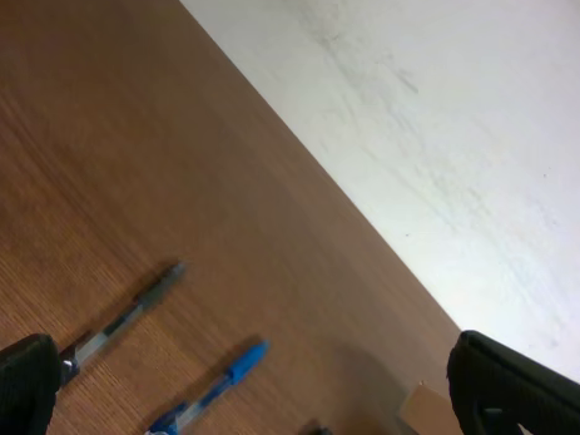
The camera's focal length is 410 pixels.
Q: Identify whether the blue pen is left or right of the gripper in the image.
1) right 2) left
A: 2
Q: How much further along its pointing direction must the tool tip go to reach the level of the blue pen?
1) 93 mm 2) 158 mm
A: 1
